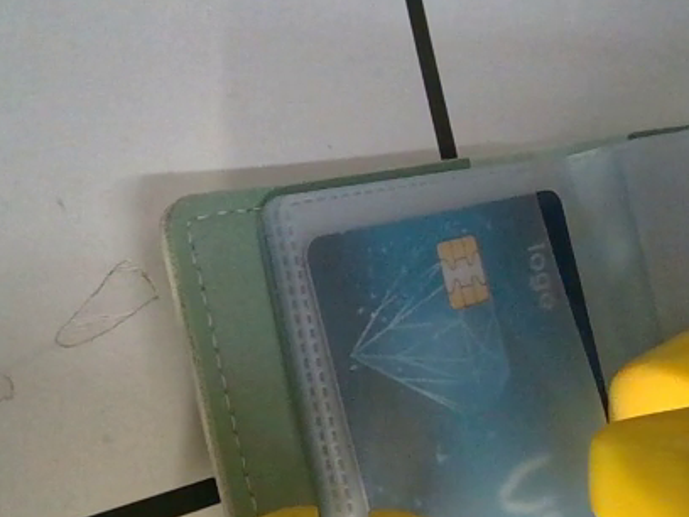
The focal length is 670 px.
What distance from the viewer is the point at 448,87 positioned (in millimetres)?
128

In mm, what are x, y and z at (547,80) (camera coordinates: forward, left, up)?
(141, -42, 37)

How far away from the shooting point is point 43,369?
87mm

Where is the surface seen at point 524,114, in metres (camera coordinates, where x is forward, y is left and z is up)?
(0.136, -0.036, 0.029)

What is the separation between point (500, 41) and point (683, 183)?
0.049 metres

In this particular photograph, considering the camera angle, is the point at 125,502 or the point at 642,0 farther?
the point at 642,0

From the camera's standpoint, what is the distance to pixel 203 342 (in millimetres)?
93

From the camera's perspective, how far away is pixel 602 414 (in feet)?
0.392

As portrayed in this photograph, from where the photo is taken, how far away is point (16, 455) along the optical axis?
0.084 m

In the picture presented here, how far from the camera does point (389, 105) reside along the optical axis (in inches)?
4.76

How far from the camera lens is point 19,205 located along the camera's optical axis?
8.9 centimetres

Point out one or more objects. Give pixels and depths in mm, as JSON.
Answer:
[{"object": "blue credit card", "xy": [444, 364], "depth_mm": 105}]

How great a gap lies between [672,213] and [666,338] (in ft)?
0.086

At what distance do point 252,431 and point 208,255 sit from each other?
26mm

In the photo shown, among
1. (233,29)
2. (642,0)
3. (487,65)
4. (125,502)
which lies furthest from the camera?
(642,0)

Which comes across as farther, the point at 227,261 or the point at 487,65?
the point at 487,65

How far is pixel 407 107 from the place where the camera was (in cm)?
12.3

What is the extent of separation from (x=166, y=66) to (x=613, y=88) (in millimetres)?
100
